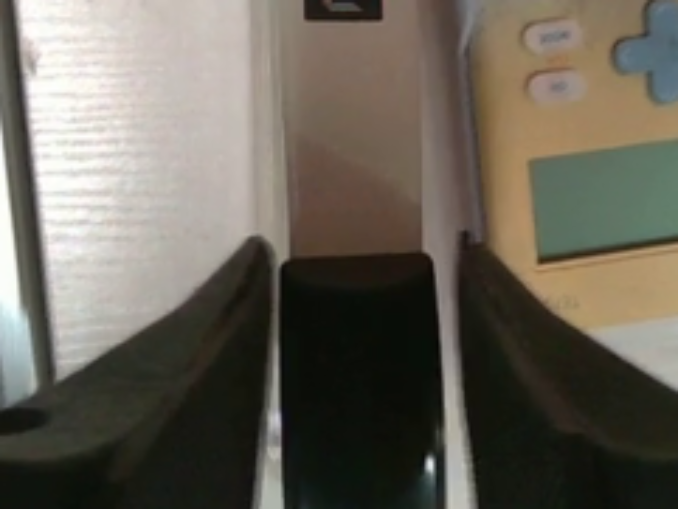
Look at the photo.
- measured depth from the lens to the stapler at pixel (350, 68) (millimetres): 144
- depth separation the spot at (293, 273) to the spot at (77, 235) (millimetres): 51
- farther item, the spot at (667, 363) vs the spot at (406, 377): spot at (406, 377)
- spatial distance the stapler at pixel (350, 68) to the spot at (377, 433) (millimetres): 59
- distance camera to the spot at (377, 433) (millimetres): 144
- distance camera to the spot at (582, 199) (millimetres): 183
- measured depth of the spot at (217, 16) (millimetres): 182
